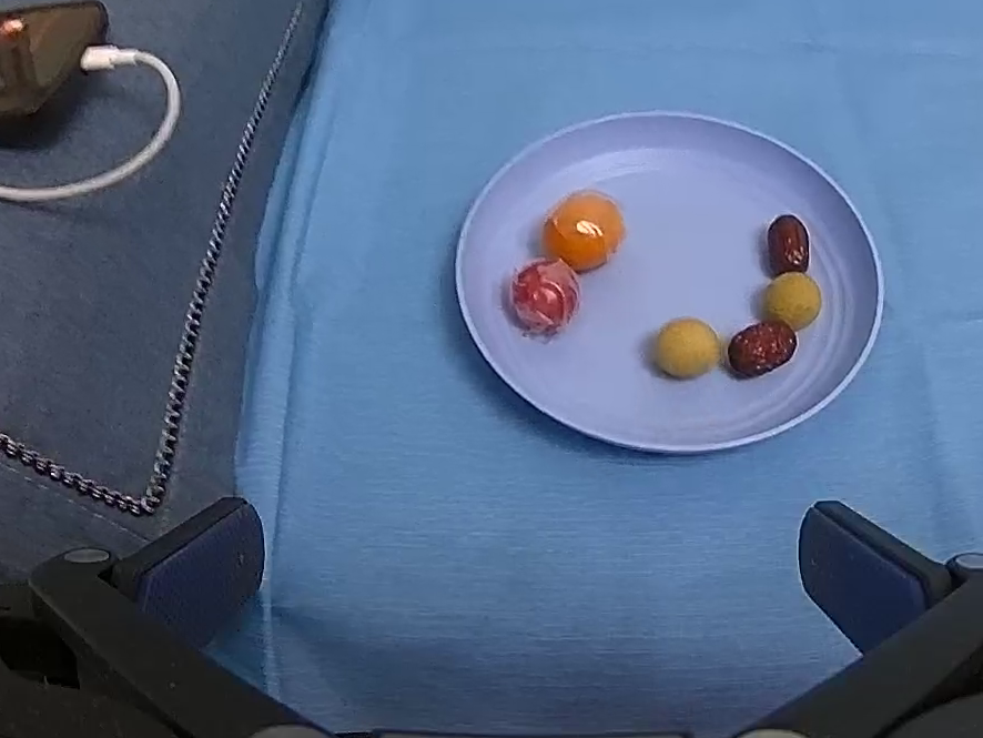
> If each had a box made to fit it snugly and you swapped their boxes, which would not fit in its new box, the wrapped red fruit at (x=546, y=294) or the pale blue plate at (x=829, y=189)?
the pale blue plate
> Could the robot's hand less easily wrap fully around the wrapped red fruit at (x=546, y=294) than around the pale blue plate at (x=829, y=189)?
no
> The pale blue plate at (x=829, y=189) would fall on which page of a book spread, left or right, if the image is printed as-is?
right
